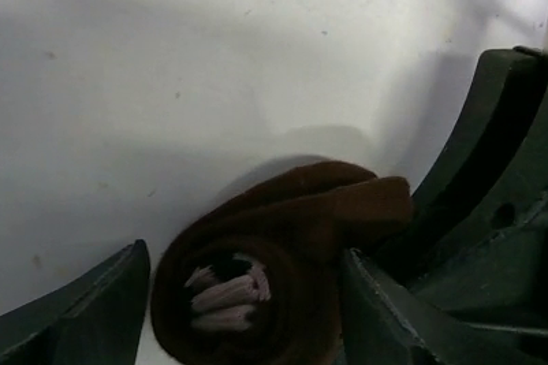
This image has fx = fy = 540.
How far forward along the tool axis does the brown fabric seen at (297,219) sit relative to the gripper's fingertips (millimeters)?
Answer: 13
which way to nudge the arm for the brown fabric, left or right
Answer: right
